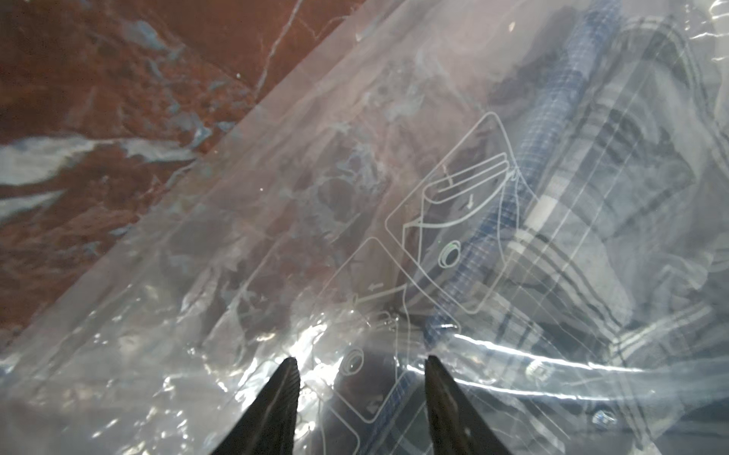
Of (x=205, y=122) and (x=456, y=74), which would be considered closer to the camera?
(x=205, y=122)

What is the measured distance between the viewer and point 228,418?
10.6cm

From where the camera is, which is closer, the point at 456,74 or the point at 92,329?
the point at 92,329

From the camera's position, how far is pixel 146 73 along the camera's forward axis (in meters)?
0.08

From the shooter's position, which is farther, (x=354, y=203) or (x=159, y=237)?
(x=354, y=203)

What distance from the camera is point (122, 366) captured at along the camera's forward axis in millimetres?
89

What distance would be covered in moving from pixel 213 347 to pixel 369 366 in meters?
0.07

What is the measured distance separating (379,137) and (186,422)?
13.4 centimetres

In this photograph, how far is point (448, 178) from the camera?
0.13 meters

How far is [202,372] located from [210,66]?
0.347ft

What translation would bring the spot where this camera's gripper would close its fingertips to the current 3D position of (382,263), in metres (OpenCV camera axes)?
(0.009, -0.033, 0.029)

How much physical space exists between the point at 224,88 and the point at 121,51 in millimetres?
28

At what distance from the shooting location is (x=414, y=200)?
0.415 feet

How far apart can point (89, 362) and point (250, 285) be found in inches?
2.12

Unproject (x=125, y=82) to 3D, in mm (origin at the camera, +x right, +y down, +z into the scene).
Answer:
(-73, -41, 78)

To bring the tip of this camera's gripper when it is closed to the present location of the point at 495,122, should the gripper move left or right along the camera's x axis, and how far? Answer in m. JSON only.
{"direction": "right", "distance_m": 0.072}

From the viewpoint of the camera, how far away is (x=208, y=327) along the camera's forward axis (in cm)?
9.8

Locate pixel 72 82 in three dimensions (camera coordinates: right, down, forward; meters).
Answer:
(-0.085, -0.039, 0.074)

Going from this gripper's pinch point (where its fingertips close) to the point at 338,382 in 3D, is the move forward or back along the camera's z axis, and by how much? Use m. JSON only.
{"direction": "forward", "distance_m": 0.029}

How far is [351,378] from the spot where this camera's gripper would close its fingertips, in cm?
3.8

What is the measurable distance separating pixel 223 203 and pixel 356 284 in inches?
2.56

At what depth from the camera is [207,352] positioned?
0.10 m

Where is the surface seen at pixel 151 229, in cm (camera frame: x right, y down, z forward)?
(-7.2, 0.1, 8.6)

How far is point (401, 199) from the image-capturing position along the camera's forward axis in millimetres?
123

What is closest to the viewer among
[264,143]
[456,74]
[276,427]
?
[276,427]

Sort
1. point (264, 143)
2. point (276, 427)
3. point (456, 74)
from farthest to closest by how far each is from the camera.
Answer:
1. point (456, 74)
2. point (264, 143)
3. point (276, 427)

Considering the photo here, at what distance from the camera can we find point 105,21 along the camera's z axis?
0.245 feet
